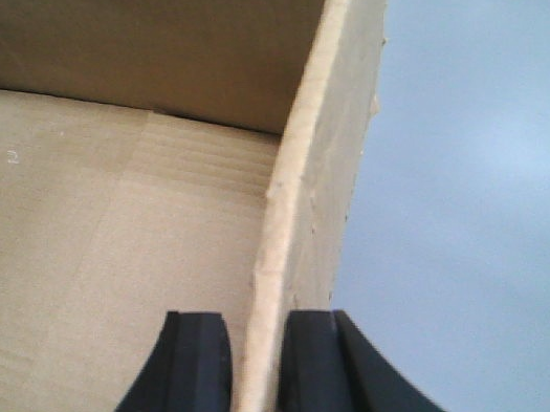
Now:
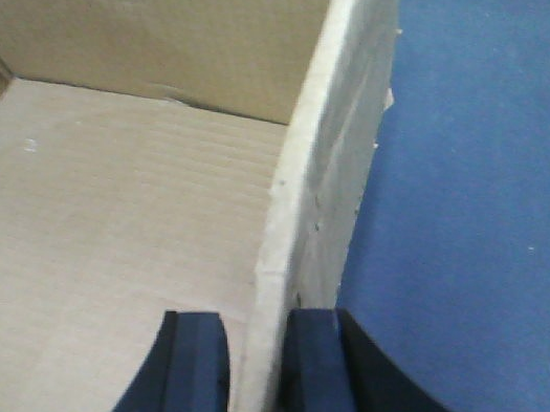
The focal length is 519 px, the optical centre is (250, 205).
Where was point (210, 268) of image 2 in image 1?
[208, 284]
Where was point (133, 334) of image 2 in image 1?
[134, 350]
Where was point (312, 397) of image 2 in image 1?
on the gripper
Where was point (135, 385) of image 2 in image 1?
on the gripper
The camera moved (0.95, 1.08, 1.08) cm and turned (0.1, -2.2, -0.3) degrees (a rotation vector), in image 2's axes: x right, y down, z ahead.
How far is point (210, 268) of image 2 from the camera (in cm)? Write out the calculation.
In image 1: (208, 284)
Lens distortion: small
Without the rotation = (208, 284) rotated by (-0.1, 2.2, 0.3) degrees = (228, 285)
Parallax in x = 228 - 210 = 18 px
Pixels from centre = 228 - 250 = -22 px
Depth = (focal length * move right - pixels from centre * move ahead) / parallax = (519 * 0.95 - (-22) * 1.08) / 18 = (493.05 - (-23.76)) / 18 = 516.81 / 18 = 28.7 cm
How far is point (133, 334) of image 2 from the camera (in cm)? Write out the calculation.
In image 1: (134, 350)
Lens distortion: small
Without the rotation = (134, 350) rotated by (-0.1, 2.2, 0.3) degrees = (154, 349)
Parallax in x = 154 - 133 = 21 px
Pixels from centre = 154 - 250 = -96 px
Depth = (focal length * move right - pixels from centre * move ahead) / parallax = (519 * 0.95 - (-96) * 1.08) / 21 = (493.05 - (-103.68)) / 21 = 596.73 / 21 = 28.4 cm
